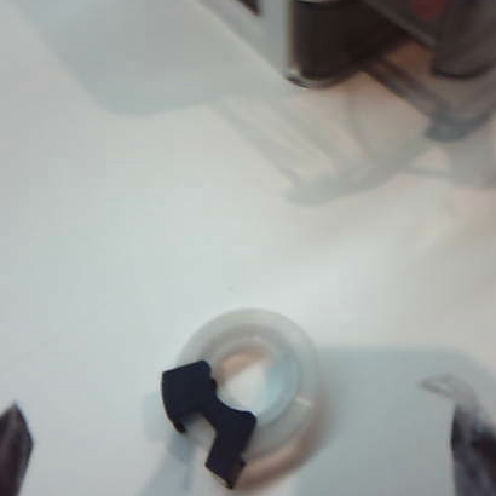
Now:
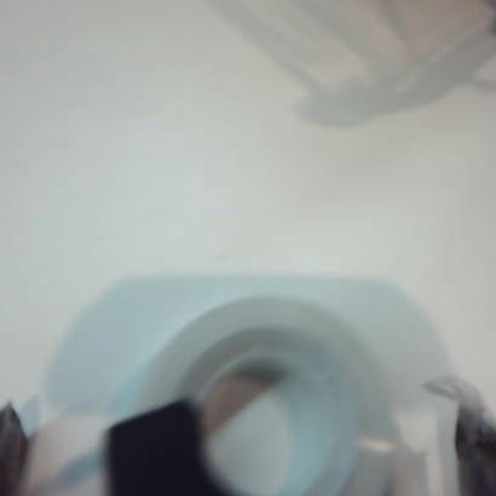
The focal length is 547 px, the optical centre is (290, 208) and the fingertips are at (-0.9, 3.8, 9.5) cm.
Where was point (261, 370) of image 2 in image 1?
[251, 350]
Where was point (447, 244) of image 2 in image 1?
[379, 279]
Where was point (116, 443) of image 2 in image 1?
[166, 379]
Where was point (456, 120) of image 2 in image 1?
[392, 198]
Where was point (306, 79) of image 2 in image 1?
[292, 174]
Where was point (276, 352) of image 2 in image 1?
[257, 340]
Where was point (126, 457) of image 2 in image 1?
[172, 386]
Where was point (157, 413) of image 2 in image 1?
[188, 366]
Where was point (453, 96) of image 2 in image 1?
[393, 180]
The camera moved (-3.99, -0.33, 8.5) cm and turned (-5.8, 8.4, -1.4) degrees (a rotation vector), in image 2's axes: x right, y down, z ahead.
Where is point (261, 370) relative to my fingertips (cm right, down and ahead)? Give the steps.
In image 1: (251, 350)
Lens distortion: small
With the camera's turn undone = (251, 350) rotated by (5.8, -8.4, 1.4) degrees = (168, 293)
Disparity in x = 168 - 261 = -93 px
Pixels from centre = 168 - 290 = -122 px
Depth = (focal length * move right - pixels from centre * move ahead) / disparity = (547 * (-3.99) - (-122) * 8.5) / (-93) = (-2182.53 - (-1037)) / (-93) = -1145.53 / (-93) = 12.3 cm
Right of the camera = (x - centre x) * depth / focal length = (261 - 290) * 12.3 / 547 = -0.7 cm
Down from the camera = (y - centre y) * depth / focal length = (370 - 208) * 12.3 / 547 = 3.6 cm
From the fingertips = (right, down, depth) - fingertips = (-0.7, 3.6, 12.3) - (-0.9, 3.8, 9.5) = (0.2, -0.2, 2.8) cm
Would closing now pinch that exact spot? no
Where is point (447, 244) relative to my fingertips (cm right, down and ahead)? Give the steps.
In image 1: (379, 279)
Lens distortion: small
With the camera's turn undone = (379, 279) rotated by (5.8, -8.4, 1.4) degrees = (297, 224)
Disparity in x = 297 - 447 = -150 px
Pixels from centre = 297 - 290 = 7 px
Depth = (focal length * move right - pixels from centre * move ahead) / disparity = (547 * (-3.99) - 7 * 8.5) / (-150) = (-2182.53 - 59.5) / (-150) = -2242.03 / (-150) = 14.9 cm
Right of the camera = (x - centre x) * depth / focal length = (447 - 290) * 14.9 / 547 = 4.3 cm
Down from the camera = (y - centre y) * depth / focal length = (244 - 208) * 14.9 / 547 = 1.0 cm
From the fingertips = (right, down, depth) - fingertips = (4.3, 1.0, 14.9) - (-0.9, 3.8, 9.5) = (5.2, -2.8, 5.4) cm
Would closing now pinch that exact spot? no
